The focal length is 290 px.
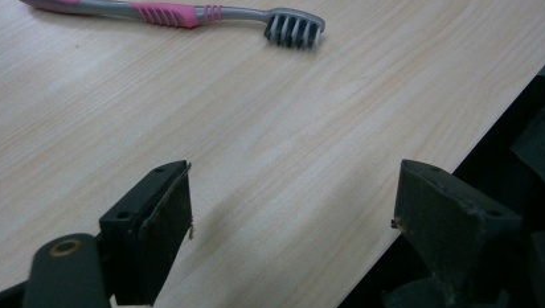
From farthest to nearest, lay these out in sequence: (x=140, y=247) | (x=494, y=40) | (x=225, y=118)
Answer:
(x=494, y=40) > (x=225, y=118) > (x=140, y=247)

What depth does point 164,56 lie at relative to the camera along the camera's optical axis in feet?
0.511

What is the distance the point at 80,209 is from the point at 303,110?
0.352 feet

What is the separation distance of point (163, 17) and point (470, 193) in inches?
6.58

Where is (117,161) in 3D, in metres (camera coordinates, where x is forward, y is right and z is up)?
(0.128, -0.070, -0.004)

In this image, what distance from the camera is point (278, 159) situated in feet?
0.420

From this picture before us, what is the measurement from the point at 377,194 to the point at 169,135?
0.317 feet

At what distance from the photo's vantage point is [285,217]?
0.117m

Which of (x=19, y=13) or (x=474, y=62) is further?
(x=19, y=13)

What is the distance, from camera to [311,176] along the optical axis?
4.89 inches

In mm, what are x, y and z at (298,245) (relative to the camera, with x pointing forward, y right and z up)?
(112, 10, -36)

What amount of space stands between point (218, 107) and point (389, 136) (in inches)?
3.23

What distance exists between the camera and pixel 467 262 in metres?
0.064

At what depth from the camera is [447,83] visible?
145 mm

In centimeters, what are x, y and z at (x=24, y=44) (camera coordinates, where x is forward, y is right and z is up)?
(16.1, -14.1, 6.2)

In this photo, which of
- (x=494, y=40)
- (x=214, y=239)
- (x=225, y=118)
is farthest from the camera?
(x=494, y=40)

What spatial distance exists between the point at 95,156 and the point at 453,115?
16.8 cm

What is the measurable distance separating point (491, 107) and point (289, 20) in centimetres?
11.0

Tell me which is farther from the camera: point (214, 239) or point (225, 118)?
point (225, 118)

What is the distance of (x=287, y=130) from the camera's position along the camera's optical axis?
0.135 meters

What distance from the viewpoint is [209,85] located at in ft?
0.481

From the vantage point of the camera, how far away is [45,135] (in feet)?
0.442

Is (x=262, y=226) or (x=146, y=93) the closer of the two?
(x=262, y=226)
